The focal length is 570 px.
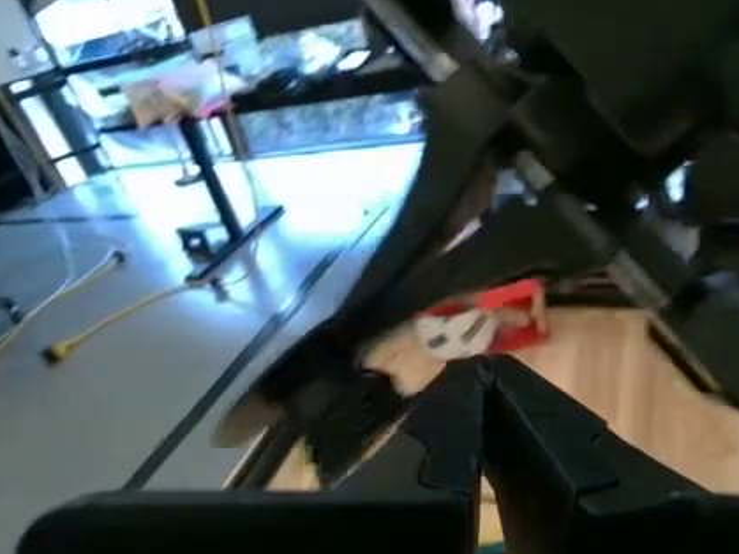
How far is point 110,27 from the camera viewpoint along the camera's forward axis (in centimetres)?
383.5

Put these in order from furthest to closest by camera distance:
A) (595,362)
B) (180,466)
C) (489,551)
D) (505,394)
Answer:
(180,466), (595,362), (489,551), (505,394)

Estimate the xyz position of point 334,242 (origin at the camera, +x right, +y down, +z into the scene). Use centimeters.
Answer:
(-16.9, -17.1, 290.0)

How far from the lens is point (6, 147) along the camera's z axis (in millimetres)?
4243

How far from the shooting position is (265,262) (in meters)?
2.921

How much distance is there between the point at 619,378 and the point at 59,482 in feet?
6.389

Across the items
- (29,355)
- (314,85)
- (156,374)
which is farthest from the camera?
(29,355)

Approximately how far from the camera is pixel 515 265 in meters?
0.158

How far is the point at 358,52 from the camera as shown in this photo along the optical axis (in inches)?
86.21

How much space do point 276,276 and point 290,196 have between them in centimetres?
98.6

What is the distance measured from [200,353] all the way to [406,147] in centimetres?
206.7

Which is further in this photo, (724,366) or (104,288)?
(104,288)

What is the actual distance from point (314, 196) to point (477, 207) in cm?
337.5

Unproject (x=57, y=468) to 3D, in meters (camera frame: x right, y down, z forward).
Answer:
(-1.025, 0.634, 1.959)

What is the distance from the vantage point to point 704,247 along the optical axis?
493mm

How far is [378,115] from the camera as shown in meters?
3.724

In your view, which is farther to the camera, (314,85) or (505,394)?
(314,85)

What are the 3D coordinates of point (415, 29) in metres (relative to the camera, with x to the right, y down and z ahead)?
(0.014, -0.074, 0.172)

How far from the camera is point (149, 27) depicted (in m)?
3.750

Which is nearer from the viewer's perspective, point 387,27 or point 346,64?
point 387,27

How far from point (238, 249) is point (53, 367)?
102.2 centimetres

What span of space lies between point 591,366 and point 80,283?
3320 millimetres

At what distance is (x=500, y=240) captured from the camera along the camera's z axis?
0.160 metres
